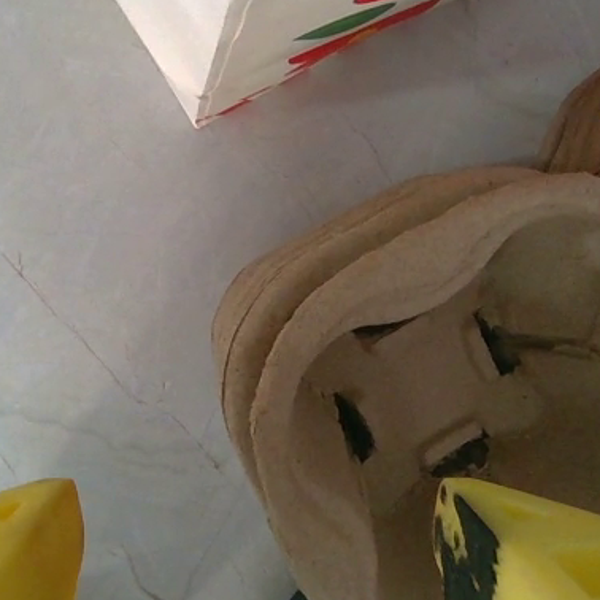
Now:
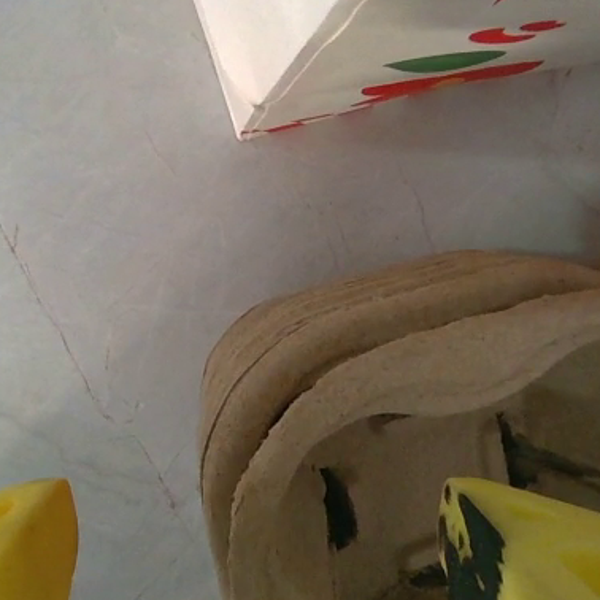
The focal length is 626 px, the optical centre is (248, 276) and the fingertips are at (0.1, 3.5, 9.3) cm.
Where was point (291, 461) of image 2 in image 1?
[290, 381]
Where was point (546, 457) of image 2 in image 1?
[523, 340]
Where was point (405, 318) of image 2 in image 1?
[362, 245]
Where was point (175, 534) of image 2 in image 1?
[224, 490]
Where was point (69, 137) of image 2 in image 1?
[44, 162]
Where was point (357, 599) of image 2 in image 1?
[388, 500]
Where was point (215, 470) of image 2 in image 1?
[234, 410]
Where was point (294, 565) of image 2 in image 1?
[318, 472]
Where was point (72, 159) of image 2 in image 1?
[52, 181]
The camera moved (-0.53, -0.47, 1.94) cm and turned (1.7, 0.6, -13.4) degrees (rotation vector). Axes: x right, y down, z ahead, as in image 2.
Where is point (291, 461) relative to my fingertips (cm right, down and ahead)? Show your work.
Match in image 1: (290, 381)
Lens distortion: small
Without the rotation = (290, 381) rotated by (-1.7, -0.6, 13.4) degrees = (256, 406)
Shift in y = 406 − 461 = -55 px
Pixels from centre = 406 − 276 = 130 px
Depth = (focal length × move down − pixels from centre × move ahead) ÷ shift = (626 × (-0.47) − 130 × 1.94) ÷ (-55) = (-294.22 − 252.2) ÷ (-55) = -546.42 ÷ (-55) = 9.9 cm
Right of the camera = (x − centre x) × depth ÷ focal length = (291 − 248) × 9.9 ÷ 626 = 0.7 cm
Down from the camera = (y − centre y) × depth ÷ focal length = (461 − 276) × 9.9 ÷ 626 = 2.9 cm
Offset = (right, down, depth) − fingertips = (0.7, 2.9, 9.9) − (0.1, 3.5, 9.3) = (0.6, -0.6, 0.6) cm
Between the fingers? maybe
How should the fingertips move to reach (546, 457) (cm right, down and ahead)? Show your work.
Match in image 1: (523, 340)
Lens distortion: small
Without the rotation = (523, 340) rotated by (-1.7, -0.6, 13.4) degrees = (492, 420)
Shift in x = 492 − 546 = -54 px
Pixels from centre = 492 − 248 = 244 px
Depth = (focal length × move right − pixels from centre × move ahead) ÷ shift = (626 × (-0.53) − 244 × 1.94) ÷ (-54) = (-331.78 − 473.36) ÷ (-54) = -805.14 ÷ (-54) = 14.9 cm
Right of the camera = (x − centre x) × depth ÷ focal length = (546 − 248) × 14.9 ÷ 626 = 7.1 cm
Down from the camera = (y − centre y) × depth ÷ focal length = (457 − 276) × 14.9 ÷ 626 = 4.3 cm
Offset = (right, down, depth) − fingertips = (7.1, 4.3, 14.9) − (0.1, 3.5, 9.3) = (7.0, 0.8, 5.6) cm
Between the fingers? no
